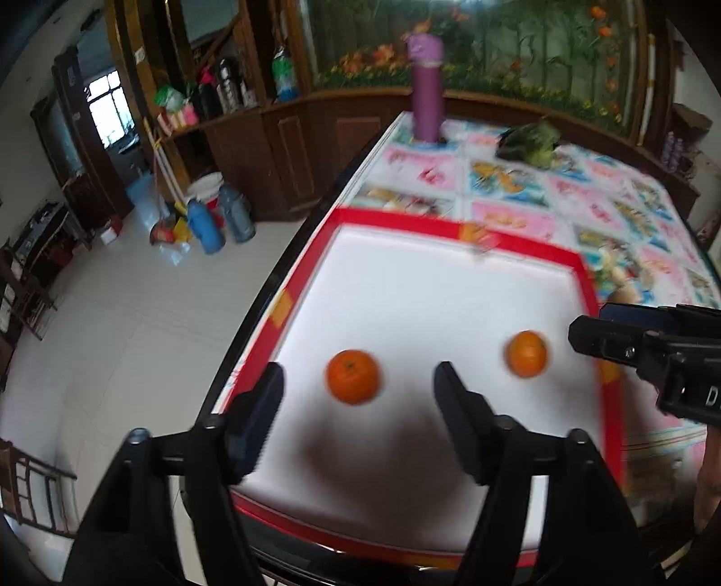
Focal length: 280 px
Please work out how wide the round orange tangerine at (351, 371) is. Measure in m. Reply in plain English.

Measured across, the round orange tangerine at (351, 371) comes to 0.032 m.

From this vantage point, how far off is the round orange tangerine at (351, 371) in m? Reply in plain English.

The image puts the round orange tangerine at (351, 371) at a depth of 0.151 m.

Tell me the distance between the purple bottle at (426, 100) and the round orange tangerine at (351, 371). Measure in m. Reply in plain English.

In the real scene, the purple bottle at (426, 100) and the round orange tangerine at (351, 371) are separated by 0.488 m, point to point.

